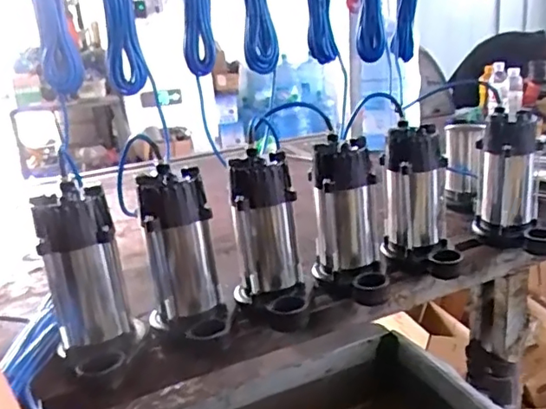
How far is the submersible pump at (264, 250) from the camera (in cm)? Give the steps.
Edges: (254, 147), (275, 329)
True size ~ 27.2 cm
Apparent size = sqrt((275 - 254)**2 + (329 - 147)**2) = 183 px
Focal length ~ 570 px
Distance from the camera = focal length * true size / apparent size = 570 * 27.2 / 183 = 84.7 cm
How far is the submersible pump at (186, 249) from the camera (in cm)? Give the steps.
Edges: (162, 163), (180, 334)
True size ~ 24.0 cm
Apparent size = sqrt((180 - 162)**2 + (334 - 163)**2) = 172 px
Distance from the camera = focal length * true size / apparent size = 570 * 24.0 / 172 = 79.5 cm
